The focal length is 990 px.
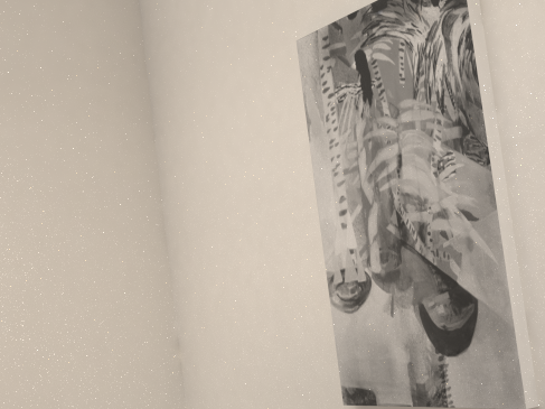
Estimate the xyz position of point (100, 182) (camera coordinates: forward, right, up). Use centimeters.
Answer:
(397, -69, 9)

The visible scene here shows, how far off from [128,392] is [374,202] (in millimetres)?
1470

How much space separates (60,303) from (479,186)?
1824 mm

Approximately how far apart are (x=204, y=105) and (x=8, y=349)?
1.18 metres

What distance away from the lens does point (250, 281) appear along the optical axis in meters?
3.62

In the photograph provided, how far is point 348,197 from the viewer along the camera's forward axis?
3.08 m

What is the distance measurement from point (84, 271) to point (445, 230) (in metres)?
1.66

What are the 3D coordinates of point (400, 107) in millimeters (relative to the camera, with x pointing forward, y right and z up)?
(2884, 364, 279)

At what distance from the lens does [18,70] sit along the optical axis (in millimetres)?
3843

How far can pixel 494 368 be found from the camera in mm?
2635

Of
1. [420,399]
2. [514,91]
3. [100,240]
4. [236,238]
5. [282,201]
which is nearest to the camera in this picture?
[514,91]

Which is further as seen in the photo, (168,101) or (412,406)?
(168,101)

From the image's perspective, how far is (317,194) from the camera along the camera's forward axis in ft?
10.5

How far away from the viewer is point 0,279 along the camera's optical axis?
366 centimetres

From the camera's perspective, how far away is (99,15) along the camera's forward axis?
4.09m

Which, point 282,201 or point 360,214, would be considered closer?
point 360,214

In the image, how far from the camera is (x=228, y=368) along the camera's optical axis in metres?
3.76

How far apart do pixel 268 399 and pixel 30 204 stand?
1175 mm

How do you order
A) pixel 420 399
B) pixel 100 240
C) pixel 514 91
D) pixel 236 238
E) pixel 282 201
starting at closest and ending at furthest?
pixel 514 91, pixel 420 399, pixel 282 201, pixel 236 238, pixel 100 240

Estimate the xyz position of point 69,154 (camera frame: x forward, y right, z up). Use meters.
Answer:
(3.91, -0.81, 0.20)

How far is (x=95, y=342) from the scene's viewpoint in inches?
151

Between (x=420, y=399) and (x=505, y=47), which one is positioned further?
(x=420, y=399)

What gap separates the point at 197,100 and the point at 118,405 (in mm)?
1235
